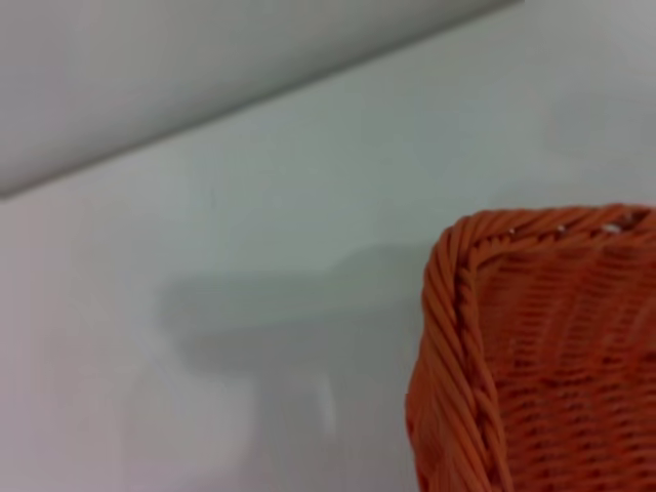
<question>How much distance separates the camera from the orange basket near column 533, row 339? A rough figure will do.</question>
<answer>~31 centimetres</answer>
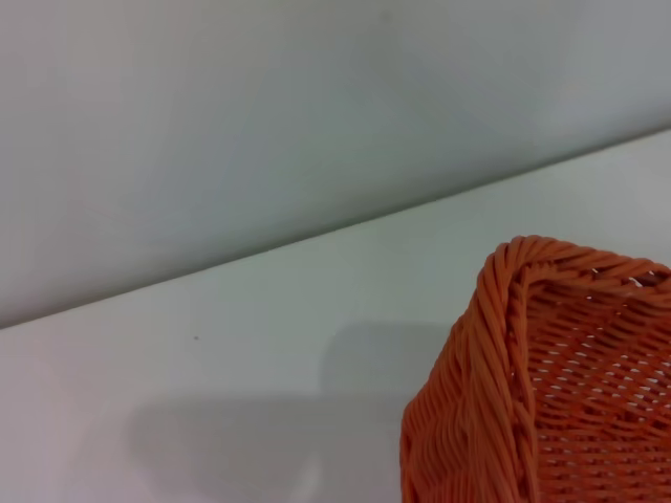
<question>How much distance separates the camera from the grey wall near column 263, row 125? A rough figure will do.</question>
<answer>~36 centimetres</answer>
